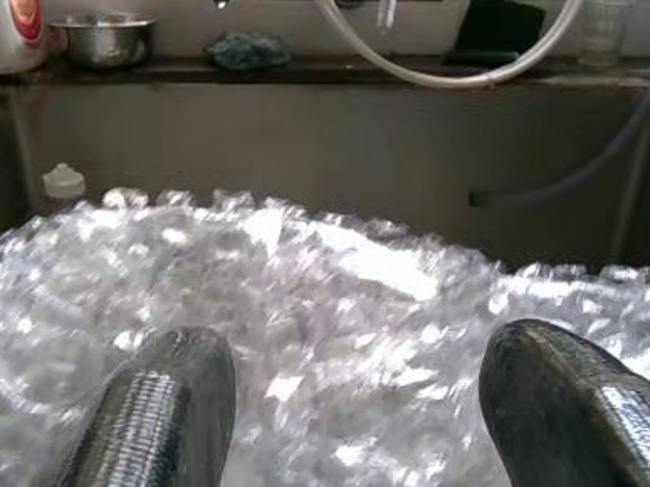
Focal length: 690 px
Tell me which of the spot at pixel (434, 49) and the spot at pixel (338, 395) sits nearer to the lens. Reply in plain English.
Checking the spot at pixel (434, 49) against the spot at pixel (338, 395), the one with less depth is the spot at pixel (338, 395).
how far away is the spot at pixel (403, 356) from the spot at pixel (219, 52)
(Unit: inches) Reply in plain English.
Taking depth into account, the spot at pixel (219, 52) and the spot at pixel (403, 356) are 18.4 inches apart.
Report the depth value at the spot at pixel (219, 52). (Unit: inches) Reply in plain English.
Judging by eye, the spot at pixel (219, 52) is 21.9 inches from the camera.
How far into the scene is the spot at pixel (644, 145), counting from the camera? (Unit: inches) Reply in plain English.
Judging by eye, the spot at pixel (644, 145) is 22.8 inches from the camera.
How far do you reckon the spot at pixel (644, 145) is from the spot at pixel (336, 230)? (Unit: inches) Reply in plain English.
A straight line from the spot at pixel (644, 145) to the spot at pixel (336, 230) would be 20.2 inches long.
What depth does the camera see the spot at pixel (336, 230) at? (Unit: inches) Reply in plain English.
Relative to the camera, the spot at pixel (336, 230) sits at a depth of 5.8 inches.
